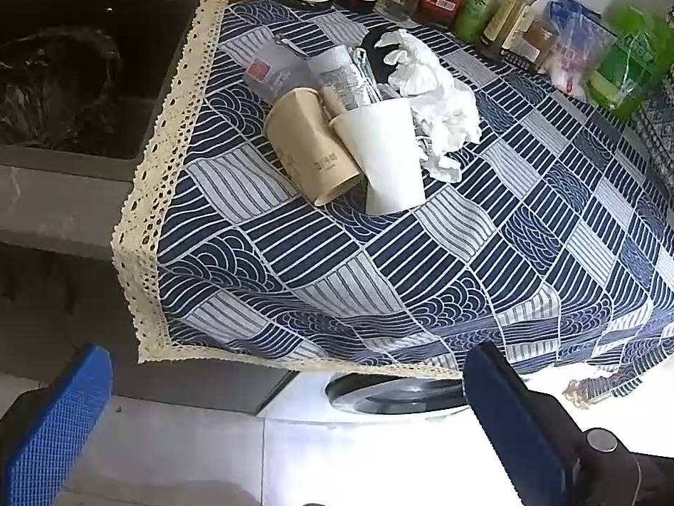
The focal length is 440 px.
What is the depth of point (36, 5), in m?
0.514
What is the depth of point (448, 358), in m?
0.551
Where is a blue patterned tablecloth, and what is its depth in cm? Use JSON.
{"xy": [430, 263], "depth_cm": 38.1}
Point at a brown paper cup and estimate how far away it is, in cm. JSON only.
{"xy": [313, 159], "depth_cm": 35.4}
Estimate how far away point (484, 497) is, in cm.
107.0
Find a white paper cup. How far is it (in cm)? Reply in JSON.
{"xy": [386, 159], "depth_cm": 35.0}
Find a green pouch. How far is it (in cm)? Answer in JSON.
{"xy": [635, 60], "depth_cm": 60.7}
